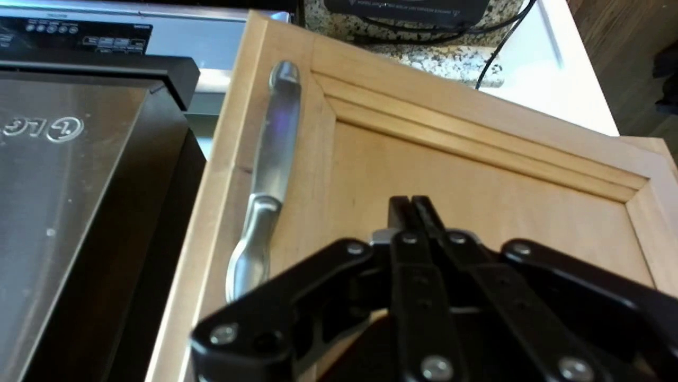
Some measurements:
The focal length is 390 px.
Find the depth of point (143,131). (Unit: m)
0.218 meters
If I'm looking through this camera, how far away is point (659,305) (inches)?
3.8 inches
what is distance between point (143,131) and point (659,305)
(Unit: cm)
23.4 centimeters
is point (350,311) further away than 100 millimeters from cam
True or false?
True
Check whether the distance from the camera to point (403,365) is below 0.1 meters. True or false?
True
